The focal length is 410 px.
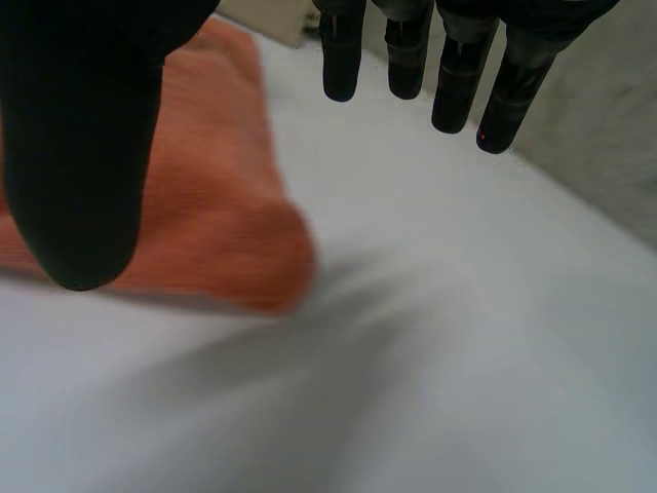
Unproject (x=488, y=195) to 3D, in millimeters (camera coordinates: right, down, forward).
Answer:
(184, -54, 455)

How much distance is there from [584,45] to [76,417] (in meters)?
0.73

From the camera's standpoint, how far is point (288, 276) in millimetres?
207

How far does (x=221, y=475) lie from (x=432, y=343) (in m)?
0.14

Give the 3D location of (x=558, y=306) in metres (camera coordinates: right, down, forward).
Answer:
(0.190, 0.051, 0.326)

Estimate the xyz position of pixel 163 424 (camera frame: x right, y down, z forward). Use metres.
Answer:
(-0.060, 0.068, 0.150)

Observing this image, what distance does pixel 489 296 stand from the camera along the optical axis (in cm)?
29.7

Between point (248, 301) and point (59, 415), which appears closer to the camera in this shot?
point (59, 415)

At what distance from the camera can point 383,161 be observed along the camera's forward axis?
0.41 meters

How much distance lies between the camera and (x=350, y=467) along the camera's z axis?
16.5 centimetres

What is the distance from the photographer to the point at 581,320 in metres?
0.32

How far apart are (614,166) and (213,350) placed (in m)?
0.64

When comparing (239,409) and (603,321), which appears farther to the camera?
(603,321)

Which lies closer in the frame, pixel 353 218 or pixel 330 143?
pixel 353 218

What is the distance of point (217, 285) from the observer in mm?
194

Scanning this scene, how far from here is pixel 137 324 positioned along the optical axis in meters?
0.18

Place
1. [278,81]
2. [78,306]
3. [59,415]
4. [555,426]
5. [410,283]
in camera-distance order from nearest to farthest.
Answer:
[59,415], [78,306], [555,426], [410,283], [278,81]

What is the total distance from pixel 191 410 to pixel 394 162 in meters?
0.33

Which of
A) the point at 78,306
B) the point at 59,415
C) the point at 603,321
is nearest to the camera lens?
the point at 59,415

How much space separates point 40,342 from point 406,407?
16.1 centimetres

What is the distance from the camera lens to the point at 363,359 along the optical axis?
0.682 ft

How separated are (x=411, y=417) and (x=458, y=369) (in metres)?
0.05

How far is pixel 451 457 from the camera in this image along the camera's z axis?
0.19 meters
